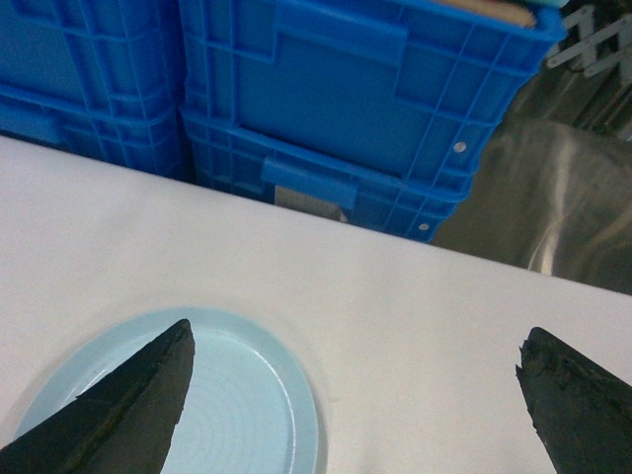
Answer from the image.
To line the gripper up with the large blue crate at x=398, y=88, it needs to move 0.05 meters to the right.
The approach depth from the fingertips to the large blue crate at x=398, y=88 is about 0.28 meters.
